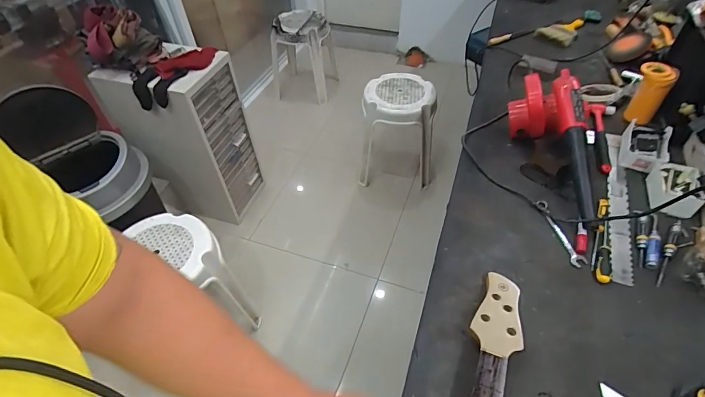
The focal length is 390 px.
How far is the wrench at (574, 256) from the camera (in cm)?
74.9
